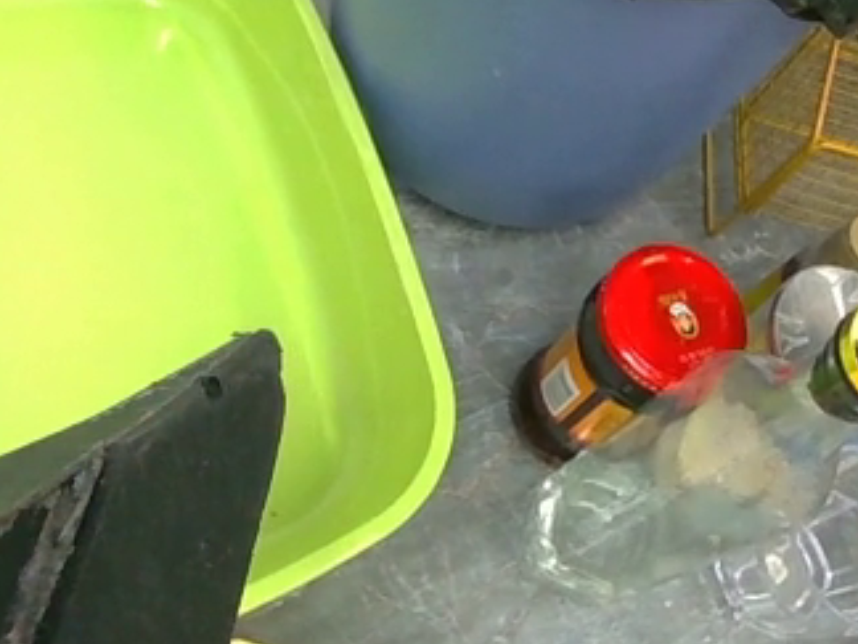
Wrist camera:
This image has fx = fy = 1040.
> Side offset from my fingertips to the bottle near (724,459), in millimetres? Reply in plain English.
For the fingers to line up with the bottle near (724,459), the hand should shift 49 mm right.
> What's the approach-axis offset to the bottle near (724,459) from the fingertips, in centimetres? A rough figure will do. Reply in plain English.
The bottle near (724,459) lies ahead of the gripper tips, along the gripper axis, by 8 cm.
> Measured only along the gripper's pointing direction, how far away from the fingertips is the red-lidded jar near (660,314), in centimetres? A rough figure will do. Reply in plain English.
Looking down the gripper's axis, the fingertips are behind the red-lidded jar near (660,314) by 17 cm.
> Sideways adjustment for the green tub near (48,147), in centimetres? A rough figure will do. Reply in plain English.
I need to move sideways to line up with the green tub near (48,147), and the move is 26 cm left.
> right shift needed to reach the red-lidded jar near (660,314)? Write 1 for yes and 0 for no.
1
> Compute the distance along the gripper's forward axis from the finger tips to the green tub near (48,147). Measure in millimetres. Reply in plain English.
Only counting the approach direction, the green tub near (48,147) is forward of the fingertip plane by 272 mm.
